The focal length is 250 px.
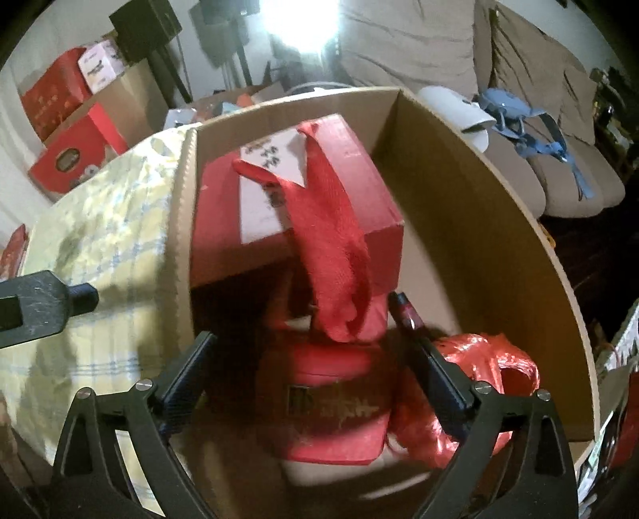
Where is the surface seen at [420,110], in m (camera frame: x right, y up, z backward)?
(0.107, 0.155, -0.194)

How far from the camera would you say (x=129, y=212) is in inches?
7.51

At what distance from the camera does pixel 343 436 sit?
0.106 meters

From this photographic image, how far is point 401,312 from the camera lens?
0.636 ft

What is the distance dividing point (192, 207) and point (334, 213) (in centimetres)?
10.4

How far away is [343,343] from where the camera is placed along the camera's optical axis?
0.130 m

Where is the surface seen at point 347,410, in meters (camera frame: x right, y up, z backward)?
(0.018, -0.074, -0.110)

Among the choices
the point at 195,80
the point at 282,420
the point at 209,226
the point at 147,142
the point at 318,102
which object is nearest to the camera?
the point at 282,420

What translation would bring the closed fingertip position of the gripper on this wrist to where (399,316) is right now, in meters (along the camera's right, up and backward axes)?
(0.071, -0.007, -0.066)

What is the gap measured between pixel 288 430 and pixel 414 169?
0.270m

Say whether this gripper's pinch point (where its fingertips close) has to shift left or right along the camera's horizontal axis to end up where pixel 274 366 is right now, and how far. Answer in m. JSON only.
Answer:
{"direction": "left", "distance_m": 0.022}

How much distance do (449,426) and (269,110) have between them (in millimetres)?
272

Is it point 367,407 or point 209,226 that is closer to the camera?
point 367,407

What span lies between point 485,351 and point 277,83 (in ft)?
2.437

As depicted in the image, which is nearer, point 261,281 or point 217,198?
point 261,281

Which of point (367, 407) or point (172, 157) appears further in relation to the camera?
point (172, 157)

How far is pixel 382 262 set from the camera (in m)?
0.142

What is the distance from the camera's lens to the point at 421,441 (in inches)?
3.72

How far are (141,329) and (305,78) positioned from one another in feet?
1.505

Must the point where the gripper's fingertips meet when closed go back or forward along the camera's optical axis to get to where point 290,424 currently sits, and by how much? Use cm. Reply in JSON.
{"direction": "back", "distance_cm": 2.0}

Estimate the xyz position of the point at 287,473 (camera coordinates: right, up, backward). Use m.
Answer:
(-0.021, -0.171, -0.148)

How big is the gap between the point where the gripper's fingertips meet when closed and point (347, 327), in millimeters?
17

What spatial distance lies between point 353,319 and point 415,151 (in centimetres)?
20.4

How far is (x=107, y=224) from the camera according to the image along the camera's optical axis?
0.190 m

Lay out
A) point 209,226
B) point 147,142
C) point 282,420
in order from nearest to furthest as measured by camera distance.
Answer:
point 282,420, point 209,226, point 147,142

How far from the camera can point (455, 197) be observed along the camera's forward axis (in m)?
0.193

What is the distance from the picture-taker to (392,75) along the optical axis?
1.651 feet
